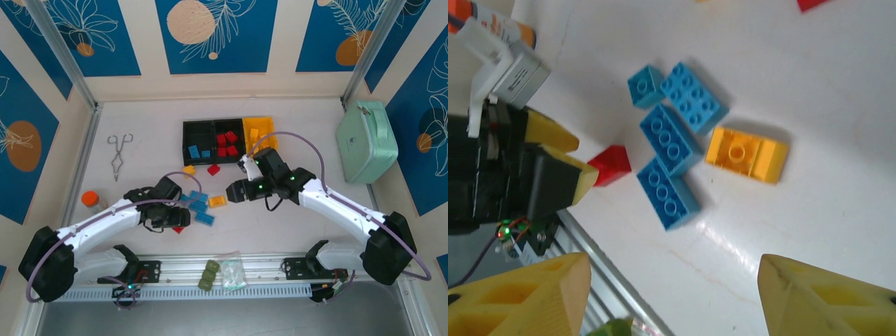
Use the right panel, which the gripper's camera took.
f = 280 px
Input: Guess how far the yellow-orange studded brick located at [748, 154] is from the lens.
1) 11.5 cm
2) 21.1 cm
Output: 2
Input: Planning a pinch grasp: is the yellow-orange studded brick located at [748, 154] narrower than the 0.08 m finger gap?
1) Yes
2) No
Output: 1
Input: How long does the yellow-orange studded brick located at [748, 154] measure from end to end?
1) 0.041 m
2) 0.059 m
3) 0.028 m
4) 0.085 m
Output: 2
